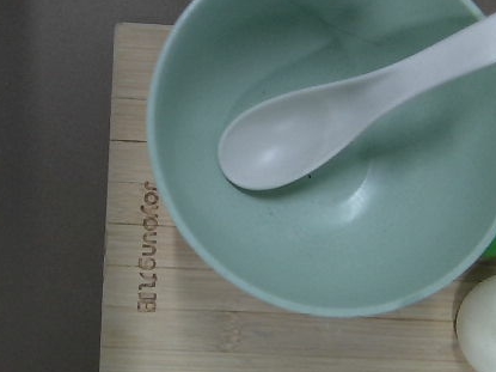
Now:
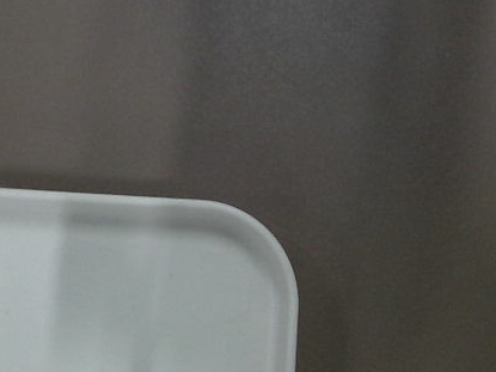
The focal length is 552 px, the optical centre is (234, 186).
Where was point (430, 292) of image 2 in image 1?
[20, 240]
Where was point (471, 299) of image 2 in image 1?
[46, 239]
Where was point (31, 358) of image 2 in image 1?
out of view
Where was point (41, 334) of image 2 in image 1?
out of view
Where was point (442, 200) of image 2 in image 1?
[18, 180]
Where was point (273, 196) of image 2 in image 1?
out of view
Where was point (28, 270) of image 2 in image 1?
out of view
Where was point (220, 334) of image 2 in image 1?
out of view
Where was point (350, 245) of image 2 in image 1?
out of view
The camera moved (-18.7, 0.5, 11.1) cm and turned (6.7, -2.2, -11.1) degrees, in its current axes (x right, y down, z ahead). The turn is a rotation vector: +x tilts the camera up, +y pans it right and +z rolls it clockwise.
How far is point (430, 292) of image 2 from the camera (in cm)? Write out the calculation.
In image 1: (20, 240)
Lens distortion: small
Without the rotation = (20, 240) rotated by (-6.7, 2.2, 11.1) degrees = (29, 264)
Parallax in x = 29 - 430 = -401 px
Pixels from centre = 29 - 234 = -205 px
Depth = (focal length · move right - pixels from centre · move ahead) / parallax = (552 · (-18.7) - (-205) · 11.1) / (-401) = (-10322.4 - (-2275.5)) / (-401) = -8046.9 / (-401) = 20.1 cm
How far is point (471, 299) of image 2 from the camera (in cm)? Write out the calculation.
In image 1: (46, 239)
Lens distortion: small
Without the rotation = (46, 239) rotated by (-6.7, 2.2, 11.1) degrees = (54, 268)
Parallax in x = 54 - 471 = -417 px
Pixels from centre = 54 - 234 = -180 px
Depth = (focal length · move right - pixels from centre · move ahead) / parallax = (552 · (-18.7) - (-180) · 11.1) / (-417) = (-10322.4 - (-1998)) / (-417) = -8324.4 / (-417) = 20.0 cm
